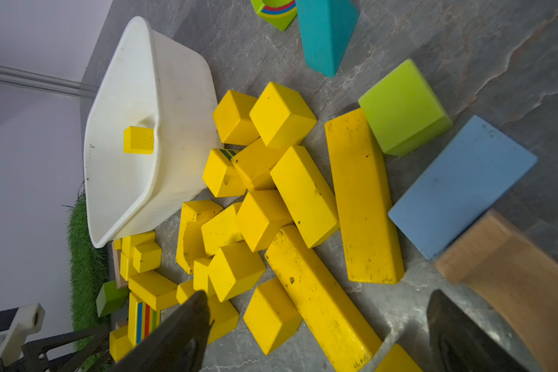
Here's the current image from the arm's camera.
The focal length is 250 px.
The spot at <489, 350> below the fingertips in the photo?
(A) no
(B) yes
(B)
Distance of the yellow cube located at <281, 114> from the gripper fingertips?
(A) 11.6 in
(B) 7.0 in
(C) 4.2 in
(C)
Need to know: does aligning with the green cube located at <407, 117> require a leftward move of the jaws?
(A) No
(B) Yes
(A)
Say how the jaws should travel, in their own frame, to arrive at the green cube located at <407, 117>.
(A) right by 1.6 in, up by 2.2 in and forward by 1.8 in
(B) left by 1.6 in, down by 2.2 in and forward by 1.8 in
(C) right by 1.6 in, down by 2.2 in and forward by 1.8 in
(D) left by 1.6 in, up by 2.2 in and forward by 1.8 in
(A)
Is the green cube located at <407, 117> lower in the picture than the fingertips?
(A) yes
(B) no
(B)
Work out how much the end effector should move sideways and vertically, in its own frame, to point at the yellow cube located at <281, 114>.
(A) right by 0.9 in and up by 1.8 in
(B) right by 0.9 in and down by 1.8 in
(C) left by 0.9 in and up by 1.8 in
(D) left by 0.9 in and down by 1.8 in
(C)
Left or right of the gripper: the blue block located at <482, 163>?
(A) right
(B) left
(A)
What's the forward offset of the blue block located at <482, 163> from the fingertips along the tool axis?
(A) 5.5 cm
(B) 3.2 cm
(B)
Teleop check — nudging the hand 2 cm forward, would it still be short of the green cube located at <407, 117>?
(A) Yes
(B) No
(A)
